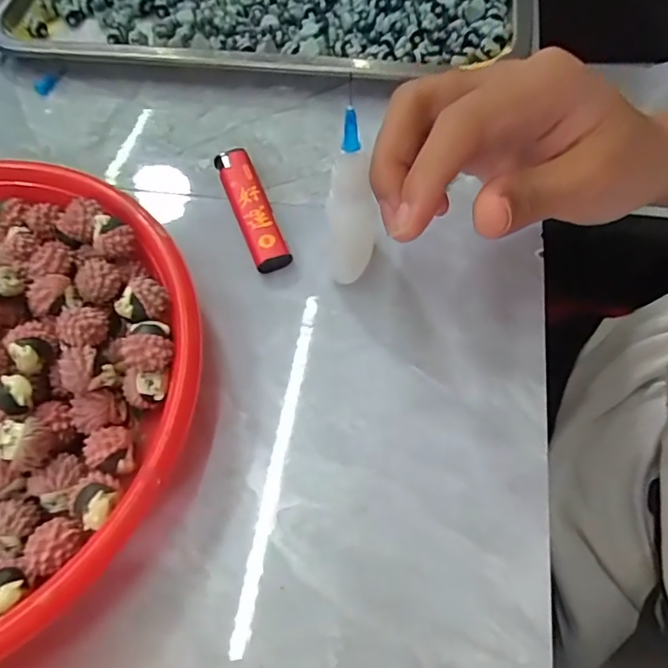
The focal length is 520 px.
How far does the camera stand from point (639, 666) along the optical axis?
0.273m

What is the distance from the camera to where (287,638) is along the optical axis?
18.5 centimetres

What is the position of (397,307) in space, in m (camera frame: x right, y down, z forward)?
(0.030, -0.012, 0.254)

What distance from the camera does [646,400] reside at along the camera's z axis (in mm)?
339

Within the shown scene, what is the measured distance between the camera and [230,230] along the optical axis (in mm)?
272

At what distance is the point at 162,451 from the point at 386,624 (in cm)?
10.2

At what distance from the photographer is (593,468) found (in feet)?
1.080

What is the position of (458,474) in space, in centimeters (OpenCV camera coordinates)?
(5.0, 5.7, 21.2)

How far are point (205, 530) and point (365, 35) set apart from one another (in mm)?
301

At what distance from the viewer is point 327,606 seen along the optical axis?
0.190m

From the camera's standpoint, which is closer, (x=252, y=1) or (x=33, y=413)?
(x=33, y=413)

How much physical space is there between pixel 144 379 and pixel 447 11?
0.971 ft

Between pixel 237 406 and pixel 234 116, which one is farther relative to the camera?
pixel 234 116

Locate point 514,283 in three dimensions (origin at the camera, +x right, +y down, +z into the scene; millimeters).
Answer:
(85, -23, 252)

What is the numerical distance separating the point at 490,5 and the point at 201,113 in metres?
0.190

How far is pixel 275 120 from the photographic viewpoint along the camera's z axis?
1.034ft

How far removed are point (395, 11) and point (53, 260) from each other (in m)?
0.262

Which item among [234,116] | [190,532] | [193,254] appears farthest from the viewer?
[234,116]

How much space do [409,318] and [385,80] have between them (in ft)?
0.512

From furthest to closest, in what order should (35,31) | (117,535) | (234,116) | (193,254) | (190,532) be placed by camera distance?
(35,31) → (234,116) → (193,254) → (190,532) → (117,535)

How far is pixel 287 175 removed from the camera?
0.294m

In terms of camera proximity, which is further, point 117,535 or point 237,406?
point 237,406

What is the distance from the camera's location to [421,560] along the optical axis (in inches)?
7.75
